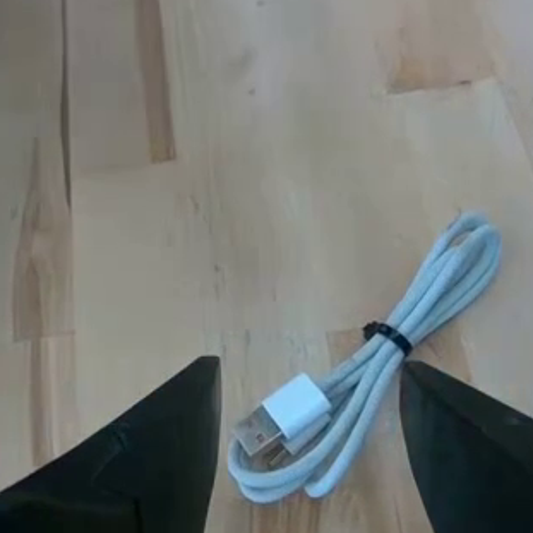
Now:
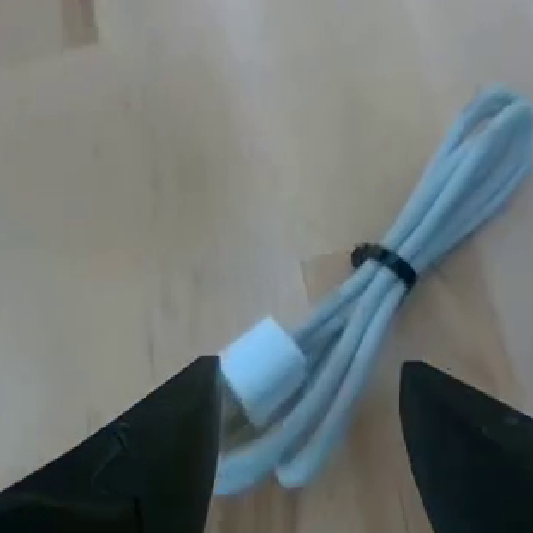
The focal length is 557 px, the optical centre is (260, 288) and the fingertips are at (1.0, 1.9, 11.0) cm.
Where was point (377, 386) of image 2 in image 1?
[382, 428]
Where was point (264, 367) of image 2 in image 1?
[298, 409]
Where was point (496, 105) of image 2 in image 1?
[470, 225]
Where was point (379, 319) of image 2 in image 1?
[383, 378]
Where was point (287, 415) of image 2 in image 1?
[315, 446]
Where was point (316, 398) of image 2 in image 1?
[336, 434]
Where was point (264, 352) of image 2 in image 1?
[298, 399]
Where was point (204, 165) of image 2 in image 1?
[253, 257]
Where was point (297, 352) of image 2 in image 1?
[323, 398]
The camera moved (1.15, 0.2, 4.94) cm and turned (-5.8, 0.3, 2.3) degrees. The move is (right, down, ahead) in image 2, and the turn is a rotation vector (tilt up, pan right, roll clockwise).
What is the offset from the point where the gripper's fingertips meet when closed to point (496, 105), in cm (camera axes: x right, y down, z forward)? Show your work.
In image 1: (470, 225)
Lens distortion: small
Corrected for the turn = (470, 225) rotated by (5.8, -0.3, -2.3) degrees = (466, 159)
Parallax in y = 159 - 105 = 54 px
Pixels from centre = 159 - 288 = -129 px
Depth = (focal length * move down - pixels from centre * move ahead) / parallax = (557 * 0.2 - (-129) * 4.94) / 54 = (111.4 - (-637.26)) / 54 = 748.66 / 54 = 13.9 cm
Right of the camera = (x - centre x) * depth / focal length = (496 - 260) * 13.9 / 557 = 5.9 cm
Down from the camera = (y - centre y) * depth / focal length = (105 - 288) * 13.9 / 557 = -4.6 cm
From the fingertips = (right, down, depth) - fingertips = (5.9, -4.6, 13.9) - (1.0, 1.9, 11.0) = (4.9, -6.5, 2.9) cm
Between the fingers? no
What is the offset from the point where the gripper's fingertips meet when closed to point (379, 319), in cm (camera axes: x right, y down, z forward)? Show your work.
In image 1: (383, 378)
Lens distortion: small
Corrected for the turn = (383, 378) rotated by (5.8, -0.3, -2.3) degrees = (381, 316)
Parallax in y = 316 - 319 = -3 px, too small to triangulate
Depth by eye ≈ 13.0 cm
Right of the camera = (x - centre x) * depth / focal length = (379 - 260) * 13.0 / 557 = 2.8 cm
Down from the camera = (y - centre y) * depth / focal length = (319 - 288) * 13.0 / 557 = 0.7 cm
From the fingertips = (right, down, depth) - fingertips = (2.8, 0.7, 13.0) - (1.0, 1.9, 11.0) = (1.8, -1.2, 2.0) cm
Between the fingers? no
